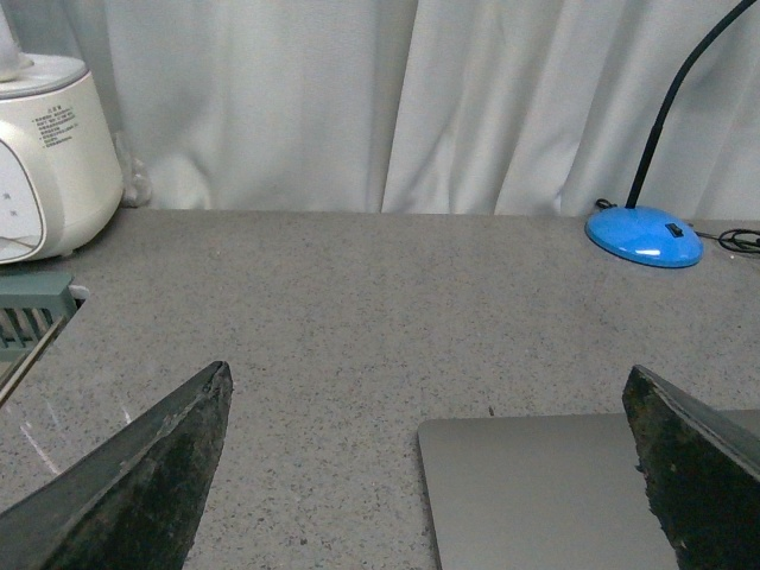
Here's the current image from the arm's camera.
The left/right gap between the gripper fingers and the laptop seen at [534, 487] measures ninety millimetres to the right.
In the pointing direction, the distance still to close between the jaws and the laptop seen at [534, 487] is one hundred twenty-one millimetres.
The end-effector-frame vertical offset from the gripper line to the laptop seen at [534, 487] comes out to one hundred ninety-five millimetres down.
